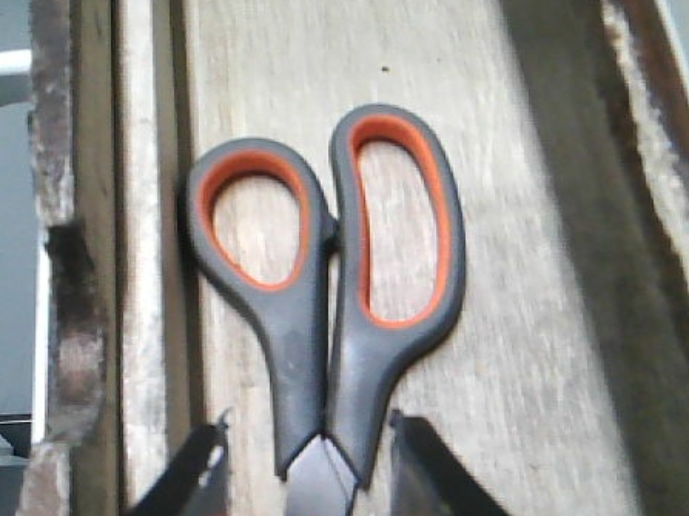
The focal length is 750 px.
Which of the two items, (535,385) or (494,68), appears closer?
(535,385)

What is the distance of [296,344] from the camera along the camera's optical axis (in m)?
0.195

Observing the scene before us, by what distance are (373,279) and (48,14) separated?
0.104 meters

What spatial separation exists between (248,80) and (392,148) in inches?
2.01

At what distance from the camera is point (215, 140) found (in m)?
0.229

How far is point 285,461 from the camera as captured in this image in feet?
0.618

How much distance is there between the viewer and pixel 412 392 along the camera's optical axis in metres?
0.201

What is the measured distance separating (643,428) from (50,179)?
156mm

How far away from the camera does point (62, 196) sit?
0.473ft

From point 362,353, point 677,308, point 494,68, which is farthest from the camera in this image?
point 494,68

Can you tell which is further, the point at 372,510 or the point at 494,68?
the point at 494,68

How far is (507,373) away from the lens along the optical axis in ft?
0.671

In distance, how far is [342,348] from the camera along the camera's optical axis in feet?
0.639

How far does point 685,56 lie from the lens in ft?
0.421

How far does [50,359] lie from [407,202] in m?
0.110

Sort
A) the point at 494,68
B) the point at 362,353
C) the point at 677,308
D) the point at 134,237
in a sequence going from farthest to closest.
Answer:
the point at 494,68 → the point at 362,353 → the point at 134,237 → the point at 677,308

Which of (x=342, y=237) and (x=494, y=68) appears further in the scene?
(x=494, y=68)

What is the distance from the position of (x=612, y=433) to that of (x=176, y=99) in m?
0.156

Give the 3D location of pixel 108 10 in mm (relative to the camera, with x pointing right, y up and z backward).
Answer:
(-60, 63, -192)

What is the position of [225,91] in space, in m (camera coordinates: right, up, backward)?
(-0.037, 0.052, -0.235)

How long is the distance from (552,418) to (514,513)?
0.088 ft

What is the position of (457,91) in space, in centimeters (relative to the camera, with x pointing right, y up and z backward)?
(3.5, 5.2, -23.8)

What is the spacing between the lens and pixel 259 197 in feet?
0.722
